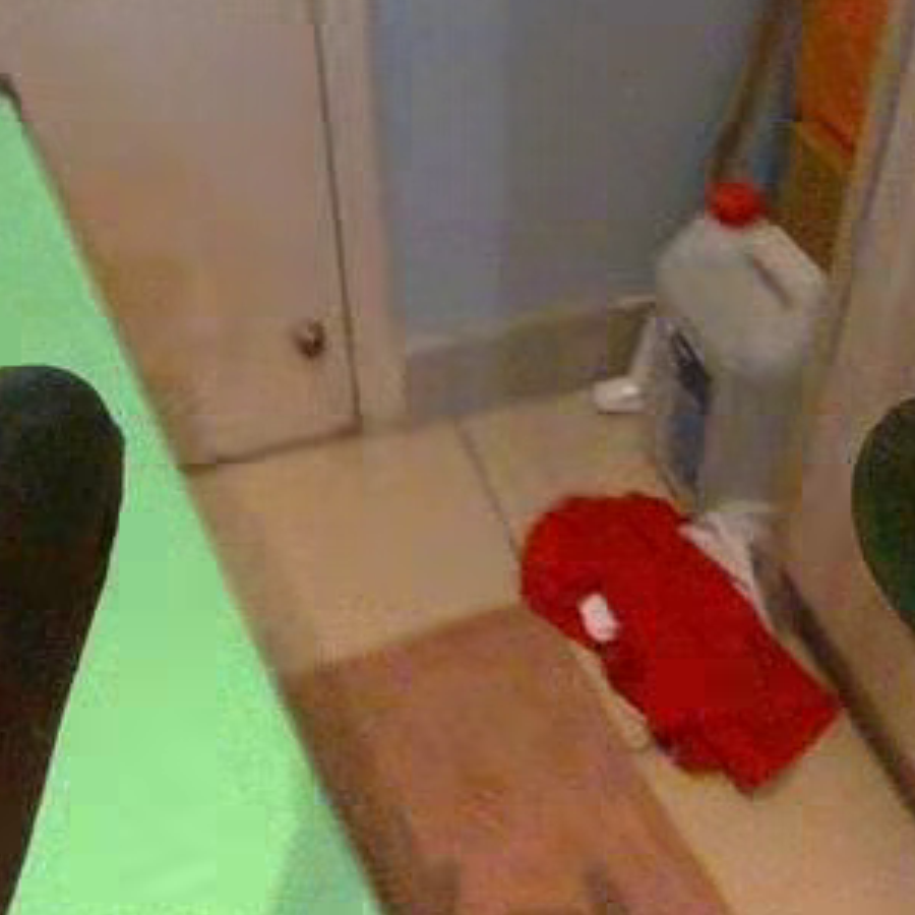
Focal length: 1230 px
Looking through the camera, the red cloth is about 897 millimetres away.
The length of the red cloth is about 263 millimetres.
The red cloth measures 121 millimetres across.
